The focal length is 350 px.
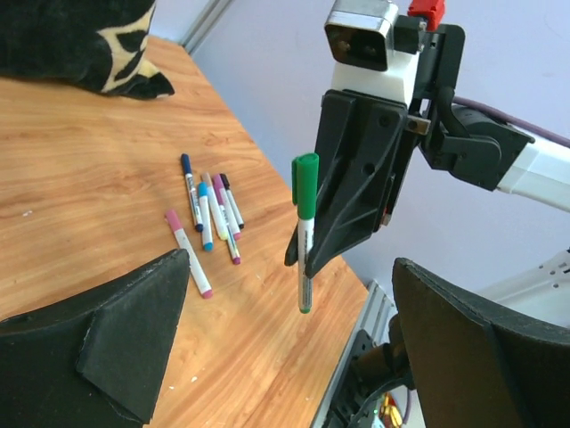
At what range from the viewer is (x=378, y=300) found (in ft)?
2.544

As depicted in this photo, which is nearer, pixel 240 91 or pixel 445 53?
pixel 445 53

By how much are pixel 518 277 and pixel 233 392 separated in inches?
14.79

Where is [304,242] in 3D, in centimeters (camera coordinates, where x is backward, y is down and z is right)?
(-22.1, 1.6, 0.9)

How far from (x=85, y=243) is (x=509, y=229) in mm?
734

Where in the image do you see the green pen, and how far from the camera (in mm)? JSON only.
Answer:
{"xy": [305, 259], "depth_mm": 229}

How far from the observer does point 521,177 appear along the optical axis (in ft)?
1.049

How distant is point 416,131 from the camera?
0.783ft

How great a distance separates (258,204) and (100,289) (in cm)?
53.7

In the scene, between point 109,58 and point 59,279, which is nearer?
point 59,279

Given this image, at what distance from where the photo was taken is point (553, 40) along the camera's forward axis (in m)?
0.602

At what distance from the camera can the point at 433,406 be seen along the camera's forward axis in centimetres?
10.3

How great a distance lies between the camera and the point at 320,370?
0.485 meters

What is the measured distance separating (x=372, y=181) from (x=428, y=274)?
14.5cm

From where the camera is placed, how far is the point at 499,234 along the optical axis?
0.703 meters

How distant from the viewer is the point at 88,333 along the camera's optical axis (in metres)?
0.078

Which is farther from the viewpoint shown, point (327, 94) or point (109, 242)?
point (109, 242)

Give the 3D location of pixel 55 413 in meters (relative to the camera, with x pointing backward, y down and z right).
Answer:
(-0.071, 0.041, -0.049)
